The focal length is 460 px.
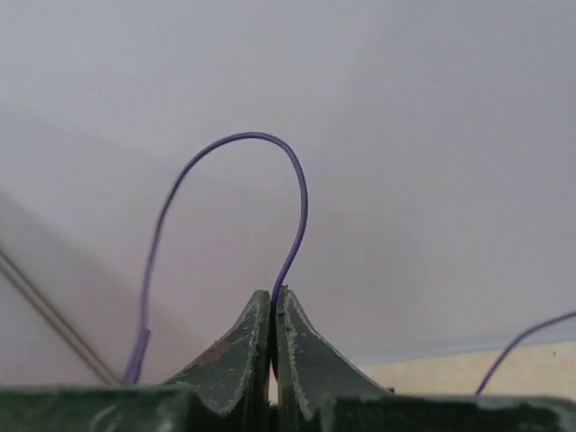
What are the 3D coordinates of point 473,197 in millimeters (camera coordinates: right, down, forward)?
(274, -27, 677)

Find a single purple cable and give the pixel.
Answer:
(247, 135)

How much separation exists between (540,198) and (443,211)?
13.4 cm

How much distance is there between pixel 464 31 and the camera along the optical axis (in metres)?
0.560

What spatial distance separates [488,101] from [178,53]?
1.390 ft

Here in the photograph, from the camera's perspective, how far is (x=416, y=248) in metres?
0.747

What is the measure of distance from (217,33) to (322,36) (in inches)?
5.59

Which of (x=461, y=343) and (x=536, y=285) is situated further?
(x=461, y=343)

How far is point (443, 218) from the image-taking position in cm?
70.7

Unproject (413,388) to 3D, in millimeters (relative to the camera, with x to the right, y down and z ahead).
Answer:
(226, 310, 810)

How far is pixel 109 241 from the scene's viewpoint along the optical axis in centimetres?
88.1

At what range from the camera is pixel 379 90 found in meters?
0.620

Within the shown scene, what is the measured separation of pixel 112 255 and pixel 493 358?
736 mm

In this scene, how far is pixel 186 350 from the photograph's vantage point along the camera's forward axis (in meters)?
1.020

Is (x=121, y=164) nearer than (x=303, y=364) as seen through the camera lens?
No

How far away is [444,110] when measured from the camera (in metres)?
0.618

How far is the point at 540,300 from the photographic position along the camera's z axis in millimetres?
752
